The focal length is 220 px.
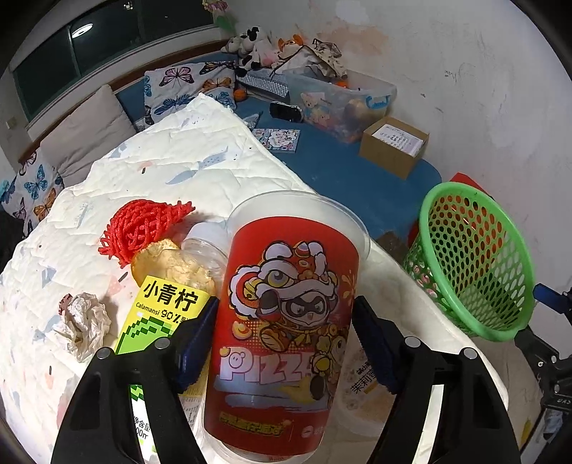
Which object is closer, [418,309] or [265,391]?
[265,391]

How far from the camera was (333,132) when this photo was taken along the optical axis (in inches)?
31.85

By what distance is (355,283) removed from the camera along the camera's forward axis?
108 millimetres

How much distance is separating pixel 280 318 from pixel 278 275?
0.018 metres

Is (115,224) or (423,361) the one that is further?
(115,224)

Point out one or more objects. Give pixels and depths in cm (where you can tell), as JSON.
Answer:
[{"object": "white quilt", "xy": [178, 160], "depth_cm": 27.7}, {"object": "clear tub", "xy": [360, 389]}, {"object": "basket", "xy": [476, 263]}, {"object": "clear bottle", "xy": [204, 250]}, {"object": "calamansi bottle", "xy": [168, 310], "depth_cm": 10.5}]

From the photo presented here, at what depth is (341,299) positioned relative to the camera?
94 mm

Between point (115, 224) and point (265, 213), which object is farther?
point (115, 224)

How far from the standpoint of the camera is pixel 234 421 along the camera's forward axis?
0.209ft

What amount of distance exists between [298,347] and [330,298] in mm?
25

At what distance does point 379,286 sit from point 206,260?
133 mm

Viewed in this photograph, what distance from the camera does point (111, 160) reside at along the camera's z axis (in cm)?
29.5

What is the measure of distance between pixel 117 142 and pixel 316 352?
4.712 feet

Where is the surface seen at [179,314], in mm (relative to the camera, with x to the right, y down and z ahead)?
(-57, 39, 104)

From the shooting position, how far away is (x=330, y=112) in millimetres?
744

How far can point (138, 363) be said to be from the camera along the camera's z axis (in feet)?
0.206

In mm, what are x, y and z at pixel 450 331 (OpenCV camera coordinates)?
(142, 76, 138)

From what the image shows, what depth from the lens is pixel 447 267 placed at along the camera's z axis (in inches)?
16.21
